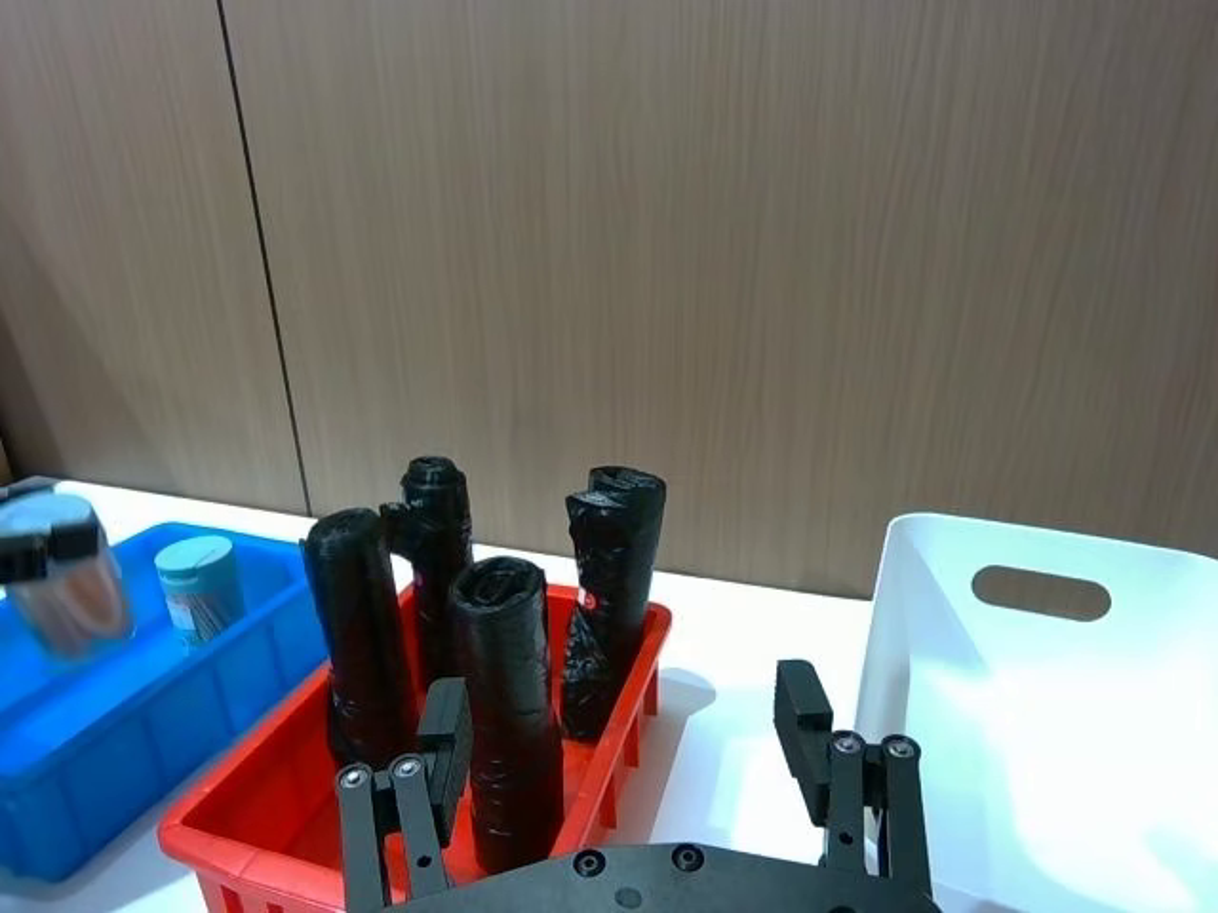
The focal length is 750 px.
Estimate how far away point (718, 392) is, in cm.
59.1
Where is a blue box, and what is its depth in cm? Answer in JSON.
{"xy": [103, 733], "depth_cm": 37.6}
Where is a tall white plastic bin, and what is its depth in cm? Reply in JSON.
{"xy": [1068, 733], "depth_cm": 46.4}
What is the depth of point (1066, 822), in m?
0.406
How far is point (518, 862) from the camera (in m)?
0.363
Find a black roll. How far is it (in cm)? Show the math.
Pixel: (370, 714)
Endpoints: (328, 643), (400, 633)
Span in the image = sqrt((400 - 328)^2 + (643 - 633)^2) = 73 px
True span ≈ 3.6 cm
Depth = focal length * true span / span in the image = 750 * 3.6 / 73 = 37.0 cm
